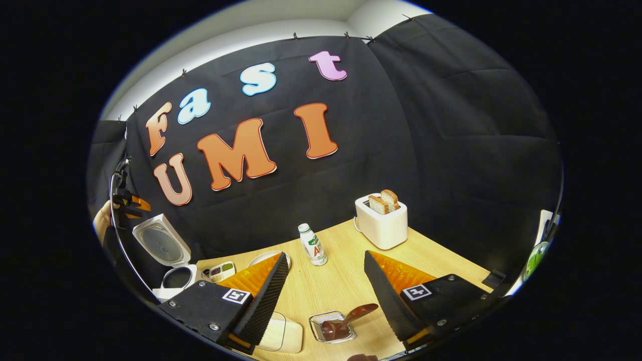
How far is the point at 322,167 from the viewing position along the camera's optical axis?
2.585 ft

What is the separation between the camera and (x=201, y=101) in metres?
0.559

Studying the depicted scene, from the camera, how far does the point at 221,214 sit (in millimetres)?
721

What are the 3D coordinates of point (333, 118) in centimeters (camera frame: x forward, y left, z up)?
(74.3, -5.6, 37.6)

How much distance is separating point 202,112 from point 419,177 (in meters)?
1.329

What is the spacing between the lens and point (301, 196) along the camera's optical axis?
796 mm

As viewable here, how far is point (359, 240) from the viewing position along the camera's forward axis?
1.923 feet

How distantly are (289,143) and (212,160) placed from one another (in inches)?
16.05

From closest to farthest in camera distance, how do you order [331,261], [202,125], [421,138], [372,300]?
[372,300]
[331,261]
[202,125]
[421,138]

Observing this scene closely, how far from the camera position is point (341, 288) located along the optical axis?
36.9cm

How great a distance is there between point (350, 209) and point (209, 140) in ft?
2.855

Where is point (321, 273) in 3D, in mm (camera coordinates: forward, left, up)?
(459, 3, -343)

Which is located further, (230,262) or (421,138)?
(421,138)

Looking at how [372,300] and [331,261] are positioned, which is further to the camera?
[331,261]

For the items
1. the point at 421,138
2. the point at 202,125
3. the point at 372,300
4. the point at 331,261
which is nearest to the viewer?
the point at 372,300

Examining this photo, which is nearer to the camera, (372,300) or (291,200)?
(372,300)

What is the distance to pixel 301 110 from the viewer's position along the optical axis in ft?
2.294

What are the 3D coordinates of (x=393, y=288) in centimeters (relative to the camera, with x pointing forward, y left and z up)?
(7.5, -4.7, -7.8)

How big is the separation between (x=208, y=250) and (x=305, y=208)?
74.8cm

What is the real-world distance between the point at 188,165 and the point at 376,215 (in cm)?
92.4

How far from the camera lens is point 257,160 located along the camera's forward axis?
2.317ft

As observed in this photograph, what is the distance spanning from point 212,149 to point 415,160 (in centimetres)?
115.6

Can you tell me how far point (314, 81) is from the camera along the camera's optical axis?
0.674m
